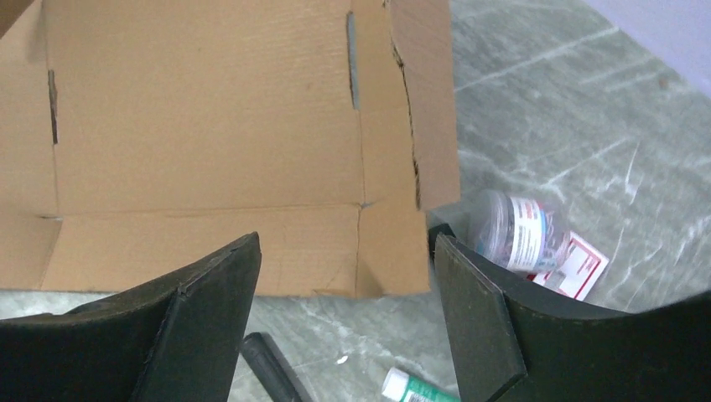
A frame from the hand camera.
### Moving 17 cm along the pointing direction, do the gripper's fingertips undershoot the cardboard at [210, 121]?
Nope.

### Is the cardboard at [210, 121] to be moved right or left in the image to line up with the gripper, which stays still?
Right.

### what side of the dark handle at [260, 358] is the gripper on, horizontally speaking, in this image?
Right.

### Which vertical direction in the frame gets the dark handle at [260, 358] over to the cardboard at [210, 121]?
Up.

